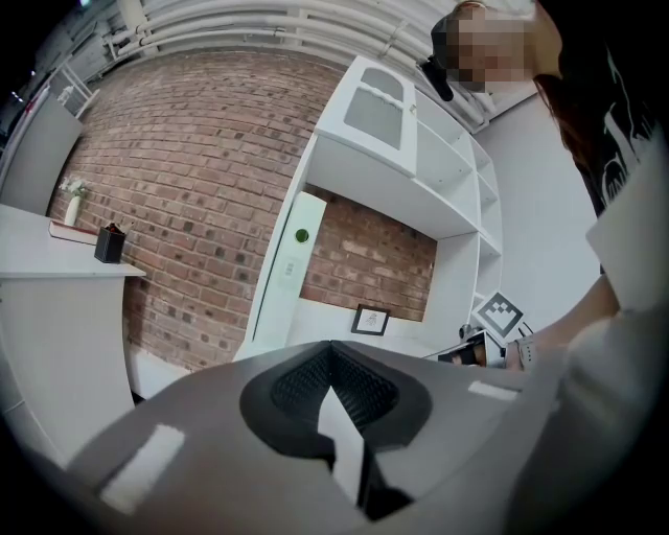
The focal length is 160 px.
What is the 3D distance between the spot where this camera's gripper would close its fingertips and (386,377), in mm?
52

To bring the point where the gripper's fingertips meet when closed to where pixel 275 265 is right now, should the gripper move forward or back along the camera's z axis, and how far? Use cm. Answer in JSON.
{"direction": "forward", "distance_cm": 17.0}

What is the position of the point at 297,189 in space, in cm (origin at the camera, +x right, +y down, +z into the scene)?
(-7.8, -17.4, 33.6)

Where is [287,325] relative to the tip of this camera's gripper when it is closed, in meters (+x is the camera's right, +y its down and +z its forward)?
(-0.092, 0.062, 0.176)

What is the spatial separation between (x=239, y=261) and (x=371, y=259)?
55.3 centimetres

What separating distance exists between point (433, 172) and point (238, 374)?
0.991 m

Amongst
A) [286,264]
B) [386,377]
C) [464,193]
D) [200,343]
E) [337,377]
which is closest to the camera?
[386,377]

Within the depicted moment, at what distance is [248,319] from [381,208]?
0.695m

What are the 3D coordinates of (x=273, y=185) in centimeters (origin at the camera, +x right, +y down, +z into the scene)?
(-24.1, -33.3, 59.1)

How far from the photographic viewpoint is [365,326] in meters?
0.575

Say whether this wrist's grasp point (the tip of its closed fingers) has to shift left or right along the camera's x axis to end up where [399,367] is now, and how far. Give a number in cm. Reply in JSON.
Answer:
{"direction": "right", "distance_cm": 2.6}

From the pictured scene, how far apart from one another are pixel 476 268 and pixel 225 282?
977mm

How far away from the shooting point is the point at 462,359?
0.158 meters

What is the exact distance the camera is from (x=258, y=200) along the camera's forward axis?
57.5cm

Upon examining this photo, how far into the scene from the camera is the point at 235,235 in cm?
55.0

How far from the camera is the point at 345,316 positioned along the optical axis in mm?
580

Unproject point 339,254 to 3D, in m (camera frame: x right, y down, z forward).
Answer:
(0.032, -0.047, 0.662)

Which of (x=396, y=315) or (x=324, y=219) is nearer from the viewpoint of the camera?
(x=324, y=219)

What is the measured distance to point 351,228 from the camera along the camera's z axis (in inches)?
26.77

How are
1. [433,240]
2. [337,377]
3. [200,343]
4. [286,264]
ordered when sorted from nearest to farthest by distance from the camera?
[337,377] < [286,264] < [200,343] < [433,240]

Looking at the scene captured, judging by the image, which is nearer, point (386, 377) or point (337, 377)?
point (386, 377)

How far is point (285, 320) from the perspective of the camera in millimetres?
285

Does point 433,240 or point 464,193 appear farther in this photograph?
point 433,240

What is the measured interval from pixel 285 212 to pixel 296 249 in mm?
81

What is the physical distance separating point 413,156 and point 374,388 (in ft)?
1.805

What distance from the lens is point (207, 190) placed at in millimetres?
516

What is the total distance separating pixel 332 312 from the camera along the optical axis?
0.569 m
